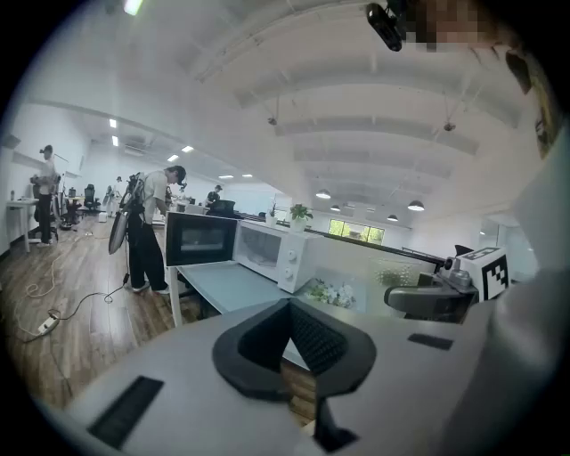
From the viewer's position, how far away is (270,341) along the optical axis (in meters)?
0.072

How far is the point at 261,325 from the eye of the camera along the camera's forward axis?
0.070 m

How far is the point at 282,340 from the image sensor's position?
0.280 ft

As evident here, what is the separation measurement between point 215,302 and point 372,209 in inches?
224.61

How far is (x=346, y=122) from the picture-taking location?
257.2cm

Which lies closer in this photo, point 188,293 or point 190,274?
point 190,274

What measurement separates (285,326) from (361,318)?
2.28 inches

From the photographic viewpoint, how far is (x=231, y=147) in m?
2.742

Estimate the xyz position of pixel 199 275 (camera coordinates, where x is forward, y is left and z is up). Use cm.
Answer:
(50.9, 37.5, -20.2)

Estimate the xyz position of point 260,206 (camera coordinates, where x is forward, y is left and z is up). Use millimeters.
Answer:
(5198, 1012, 918)

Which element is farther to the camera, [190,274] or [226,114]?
[226,114]

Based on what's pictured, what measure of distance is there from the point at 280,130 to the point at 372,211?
4361 mm

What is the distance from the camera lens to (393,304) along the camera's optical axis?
0.117 m

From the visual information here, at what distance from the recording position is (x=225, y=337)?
50 millimetres

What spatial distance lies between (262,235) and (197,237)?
0.398 meters

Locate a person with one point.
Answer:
[147, 232]

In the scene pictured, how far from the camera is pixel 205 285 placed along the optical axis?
1.487 feet

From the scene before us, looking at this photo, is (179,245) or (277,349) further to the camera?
(179,245)
